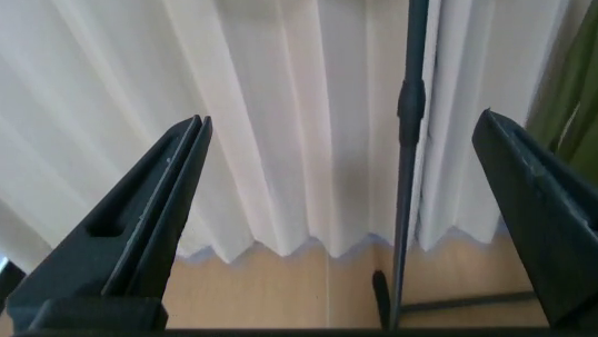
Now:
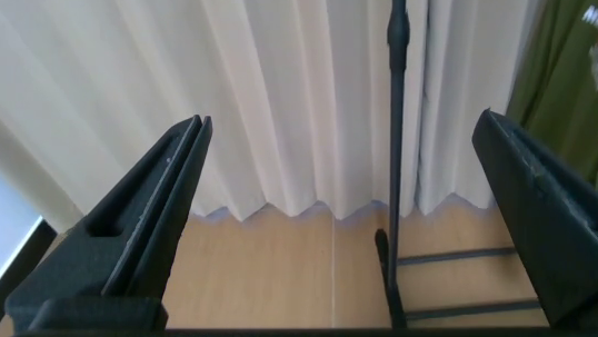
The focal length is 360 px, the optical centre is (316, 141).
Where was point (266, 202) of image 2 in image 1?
[254, 241]
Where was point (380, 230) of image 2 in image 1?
[378, 272]
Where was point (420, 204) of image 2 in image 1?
[420, 238]
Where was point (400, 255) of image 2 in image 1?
[403, 296]
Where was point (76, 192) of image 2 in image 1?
[44, 230]
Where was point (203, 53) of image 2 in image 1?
[181, 93]
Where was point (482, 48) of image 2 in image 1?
[495, 87]
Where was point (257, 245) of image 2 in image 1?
[245, 286]
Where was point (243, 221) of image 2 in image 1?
[230, 262]
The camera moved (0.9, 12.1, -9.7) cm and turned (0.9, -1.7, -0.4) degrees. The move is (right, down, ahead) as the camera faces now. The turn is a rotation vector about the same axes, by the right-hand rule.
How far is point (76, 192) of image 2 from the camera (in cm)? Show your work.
In image 1: (44, 230)
Lens distortion: small
Corrected for the turn = (44, 230) rotated by (-0.9, 1.7, 0.4) degrees = (59, 232)
Disparity in y = 232 − 192 = 40 px
Pixels from centre = 232 − 141 = 91 px
Depth = (focal length × move down − pixels from centre × move ahead) / disparity = (360 × 12.1 − 91 × (-9.7)) / 40 = (4356 − (-882.7)) / 40 = 5238.7 / 40 = 131.0 cm
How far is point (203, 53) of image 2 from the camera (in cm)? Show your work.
In image 1: (181, 93)
Lens distortion: small
Corrected for the turn = (181, 93) rotated by (-0.9, 1.7, 0.4) degrees = (194, 98)
Disparity in y = 98 − 53 = 45 px
Pixels from centre = 98 − 141 = -43 px
Depth = (focal length × move down − pixels from centre × move ahead) / disparity = (360 × 12.1 − (-43) × (-9.7)) / 45 = (4356 − 417.1) / 45 = 3938.9 / 45 = 87.5 cm
